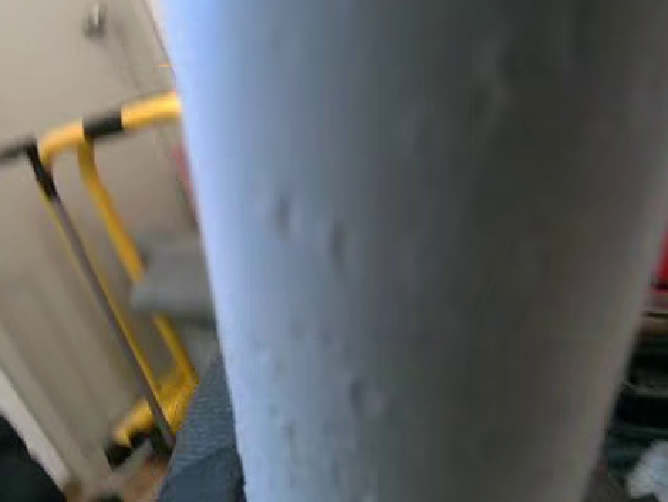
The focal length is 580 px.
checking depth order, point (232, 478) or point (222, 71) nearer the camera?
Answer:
Point (222, 71).
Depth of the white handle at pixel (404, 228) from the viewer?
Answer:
4.8 centimeters.
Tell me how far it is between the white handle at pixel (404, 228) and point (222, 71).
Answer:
2.0 centimeters.
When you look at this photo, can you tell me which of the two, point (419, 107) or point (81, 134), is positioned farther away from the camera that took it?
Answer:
Point (81, 134).
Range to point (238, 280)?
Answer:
5.7 centimeters.
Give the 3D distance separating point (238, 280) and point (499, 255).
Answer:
2.5 centimeters.
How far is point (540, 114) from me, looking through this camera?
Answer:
4.5 centimeters.
